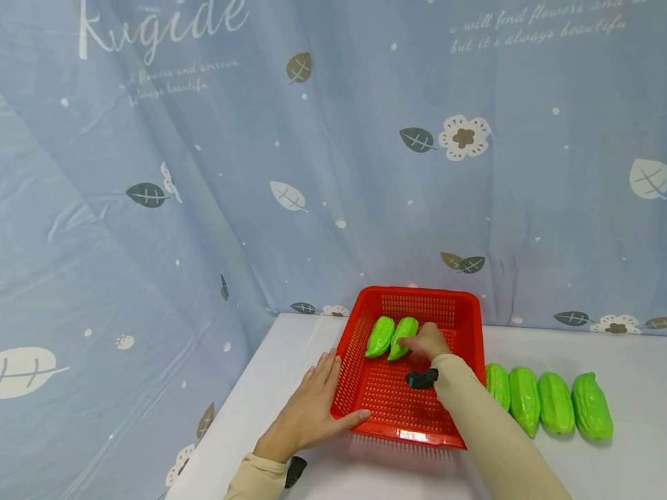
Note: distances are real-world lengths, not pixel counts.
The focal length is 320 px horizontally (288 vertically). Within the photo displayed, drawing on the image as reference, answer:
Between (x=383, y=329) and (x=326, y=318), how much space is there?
0.179 metres

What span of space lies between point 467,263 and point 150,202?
0.576m

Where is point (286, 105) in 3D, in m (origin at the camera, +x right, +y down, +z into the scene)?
(-0.077, -0.266, 0.546)

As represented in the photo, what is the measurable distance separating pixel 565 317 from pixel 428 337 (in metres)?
0.341

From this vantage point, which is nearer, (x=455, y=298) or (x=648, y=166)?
(x=648, y=166)

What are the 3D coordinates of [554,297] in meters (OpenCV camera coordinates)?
(0.462, 0.110, 0.627)

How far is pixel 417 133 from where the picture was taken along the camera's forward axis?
0.522 meters

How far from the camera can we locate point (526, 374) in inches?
22.01

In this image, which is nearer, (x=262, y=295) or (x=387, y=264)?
(x=387, y=264)

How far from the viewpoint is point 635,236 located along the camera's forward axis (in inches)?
20.13

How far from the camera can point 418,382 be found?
52.3 centimetres

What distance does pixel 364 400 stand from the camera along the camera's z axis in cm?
62.3

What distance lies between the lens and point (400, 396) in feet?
1.991

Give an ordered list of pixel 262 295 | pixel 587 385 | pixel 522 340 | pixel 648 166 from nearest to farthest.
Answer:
pixel 648 166
pixel 587 385
pixel 522 340
pixel 262 295

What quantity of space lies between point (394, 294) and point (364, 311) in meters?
0.081

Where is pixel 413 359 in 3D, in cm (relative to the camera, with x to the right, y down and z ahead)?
(16.6, 25.2, 65.3)

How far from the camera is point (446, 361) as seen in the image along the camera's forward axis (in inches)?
19.22

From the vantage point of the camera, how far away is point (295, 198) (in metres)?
0.649

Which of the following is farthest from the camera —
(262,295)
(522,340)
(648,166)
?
(262,295)

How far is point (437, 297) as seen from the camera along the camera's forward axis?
27.65 inches

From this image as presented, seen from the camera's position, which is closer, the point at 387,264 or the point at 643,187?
the point at 643,187

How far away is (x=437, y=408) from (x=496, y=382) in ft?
0.395

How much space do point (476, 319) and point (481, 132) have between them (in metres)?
0.387
